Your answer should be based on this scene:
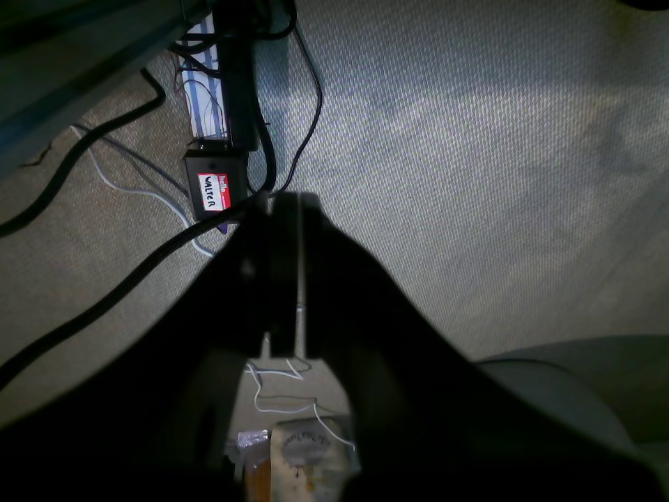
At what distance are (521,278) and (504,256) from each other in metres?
0.087

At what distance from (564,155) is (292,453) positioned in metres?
1.127

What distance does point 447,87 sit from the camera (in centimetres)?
62.9

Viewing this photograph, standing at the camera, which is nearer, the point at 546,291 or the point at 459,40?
the point at 459,40

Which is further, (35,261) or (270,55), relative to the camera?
(35,261)

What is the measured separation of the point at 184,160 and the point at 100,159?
0.176 metres

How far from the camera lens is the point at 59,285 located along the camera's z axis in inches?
31.93

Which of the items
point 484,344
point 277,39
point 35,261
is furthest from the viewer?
point 484,344

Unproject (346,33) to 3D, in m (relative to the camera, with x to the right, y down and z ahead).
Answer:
(0.016, -0.321, 0.567)

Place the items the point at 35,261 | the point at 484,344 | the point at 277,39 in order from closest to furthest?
the point at 277,39 < the point at 35,261 < the point at 484,344

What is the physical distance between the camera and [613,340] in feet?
3.546

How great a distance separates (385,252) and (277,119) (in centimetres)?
36.0

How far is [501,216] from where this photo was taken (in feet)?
2.611

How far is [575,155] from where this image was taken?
0.724 metres

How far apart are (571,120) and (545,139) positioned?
44 millimetres

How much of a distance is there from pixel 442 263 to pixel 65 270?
32.83 inches

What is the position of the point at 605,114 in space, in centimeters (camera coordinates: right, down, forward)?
(44.5, -22.6, 68.4)

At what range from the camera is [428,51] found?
594 millimetres

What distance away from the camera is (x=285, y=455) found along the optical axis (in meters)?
1.248

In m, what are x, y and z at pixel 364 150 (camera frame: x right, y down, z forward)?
(0.050, -0.176, 0.683)

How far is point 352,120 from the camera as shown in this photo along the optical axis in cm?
64.7

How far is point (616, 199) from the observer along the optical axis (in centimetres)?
79.1

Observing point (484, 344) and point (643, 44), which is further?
point (484, 344)
